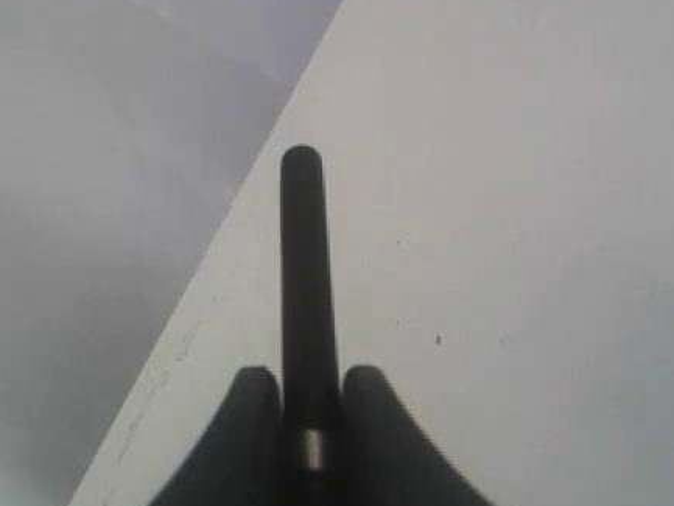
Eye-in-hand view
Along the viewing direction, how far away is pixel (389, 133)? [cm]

28.0 centimetres

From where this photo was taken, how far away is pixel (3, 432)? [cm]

42.8 centimetres

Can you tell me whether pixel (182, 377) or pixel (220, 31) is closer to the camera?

pixel (182, 377)

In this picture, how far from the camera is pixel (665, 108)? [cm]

17.9 centimetres

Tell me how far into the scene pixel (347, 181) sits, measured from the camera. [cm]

28.9 centimetres

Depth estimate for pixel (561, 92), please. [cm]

21.1 centimetres

